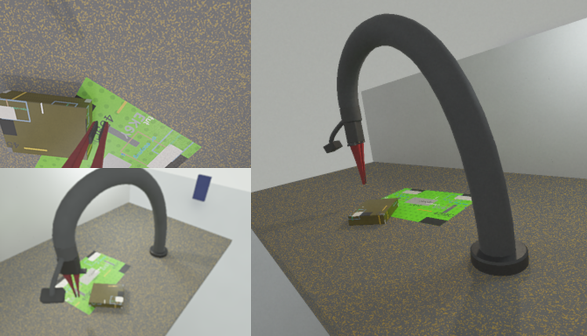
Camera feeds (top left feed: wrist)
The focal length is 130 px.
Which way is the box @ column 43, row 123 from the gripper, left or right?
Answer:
left
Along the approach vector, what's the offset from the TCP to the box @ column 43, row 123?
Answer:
approximately 1.7 inches
